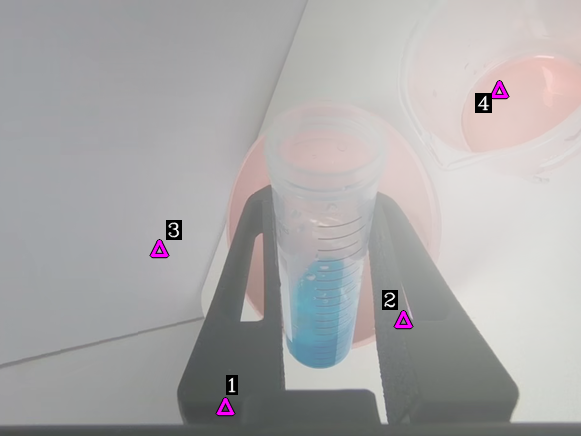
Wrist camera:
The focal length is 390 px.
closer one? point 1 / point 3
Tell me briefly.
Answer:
Point 1 is closest.
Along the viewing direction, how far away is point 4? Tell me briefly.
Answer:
The depth is 24.4cm.
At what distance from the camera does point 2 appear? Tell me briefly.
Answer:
Maybe 7.9cm.
